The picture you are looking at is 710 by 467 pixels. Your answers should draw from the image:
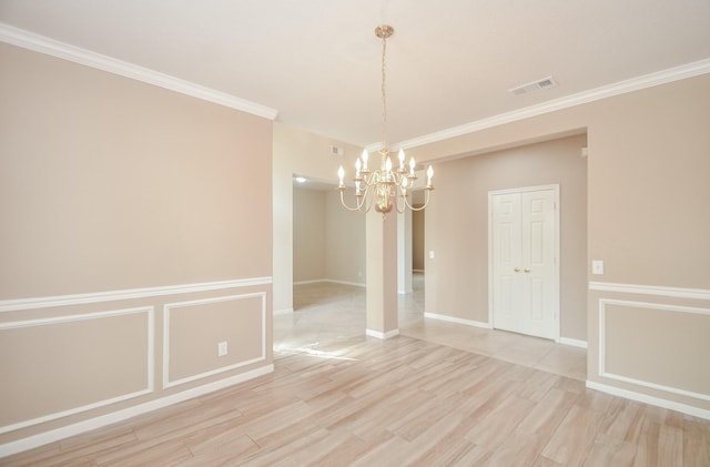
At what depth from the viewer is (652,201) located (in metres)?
2.89

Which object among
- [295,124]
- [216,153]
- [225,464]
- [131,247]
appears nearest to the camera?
[225,464]

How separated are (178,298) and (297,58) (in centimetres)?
232

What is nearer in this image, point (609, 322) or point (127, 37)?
point (127, 37)

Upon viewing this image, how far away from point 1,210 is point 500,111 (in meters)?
4.39

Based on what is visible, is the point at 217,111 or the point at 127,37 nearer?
the point at 127,37

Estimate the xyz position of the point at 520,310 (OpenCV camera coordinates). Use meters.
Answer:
(2.50, 1.15, 4.95)

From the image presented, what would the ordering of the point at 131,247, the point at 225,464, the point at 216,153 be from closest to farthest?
the point at 225,464, the point at 131,247, the point at 216,153

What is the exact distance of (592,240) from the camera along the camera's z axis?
10.5 ft

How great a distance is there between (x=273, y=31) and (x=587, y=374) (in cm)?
415

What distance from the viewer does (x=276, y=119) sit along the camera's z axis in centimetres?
389

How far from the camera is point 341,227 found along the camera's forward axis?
10.5 m

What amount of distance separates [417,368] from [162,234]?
2.94 m

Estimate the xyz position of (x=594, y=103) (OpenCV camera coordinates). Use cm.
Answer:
(232, -126, 318)

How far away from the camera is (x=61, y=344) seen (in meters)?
2.41

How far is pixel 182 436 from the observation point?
2424 millimetres

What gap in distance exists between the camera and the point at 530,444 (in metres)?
2.34

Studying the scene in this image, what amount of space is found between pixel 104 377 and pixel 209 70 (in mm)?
2626

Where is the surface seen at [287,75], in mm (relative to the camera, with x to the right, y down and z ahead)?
(-591, -1387, 2891)

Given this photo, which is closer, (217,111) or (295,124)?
(217,111)

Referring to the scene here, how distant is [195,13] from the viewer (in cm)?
208

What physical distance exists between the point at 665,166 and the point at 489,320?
10.4 ft

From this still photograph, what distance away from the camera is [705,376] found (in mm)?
2656
